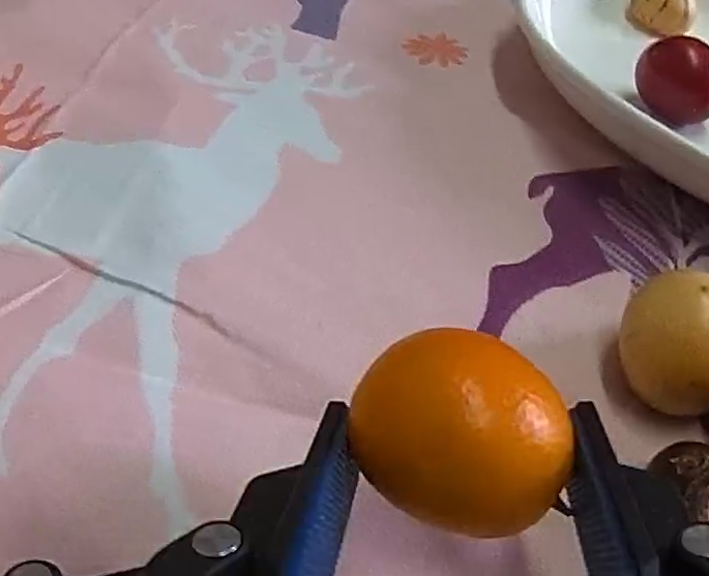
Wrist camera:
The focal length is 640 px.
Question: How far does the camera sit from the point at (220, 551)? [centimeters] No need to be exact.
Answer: The camera is 8 centimeters from the point at (220, 551).

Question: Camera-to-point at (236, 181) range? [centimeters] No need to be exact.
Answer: The depth is 22 centimeters.

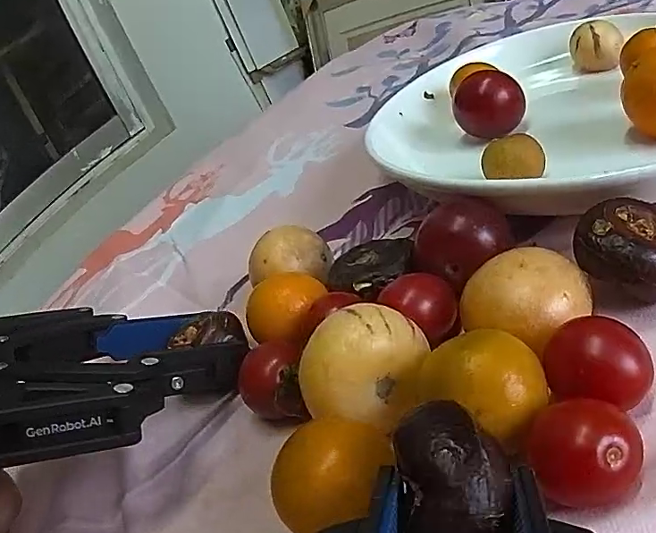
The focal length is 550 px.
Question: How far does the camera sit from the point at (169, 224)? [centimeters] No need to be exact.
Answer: The camera is 47 centimeters from the point at (169, 224).

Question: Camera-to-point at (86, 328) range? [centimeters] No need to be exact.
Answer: The depth is 24 centimeters.

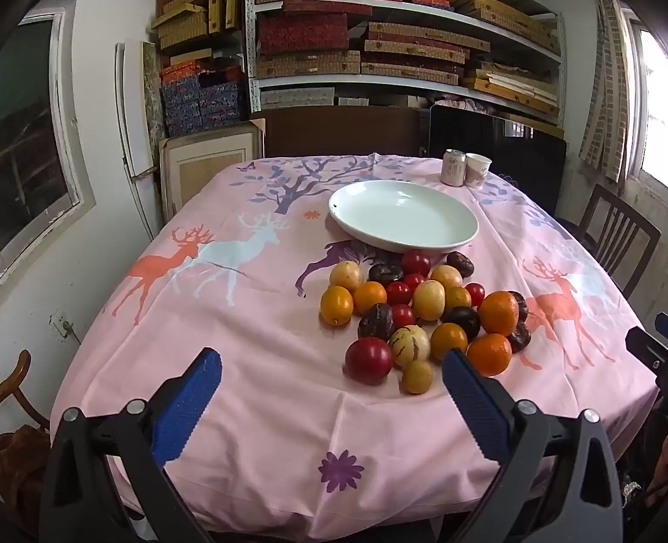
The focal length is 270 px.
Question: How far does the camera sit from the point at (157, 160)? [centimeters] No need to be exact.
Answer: The camera is 127 centimeters from the point at (157, 160).

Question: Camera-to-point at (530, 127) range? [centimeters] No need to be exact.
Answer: The depth is 107 centimeters.

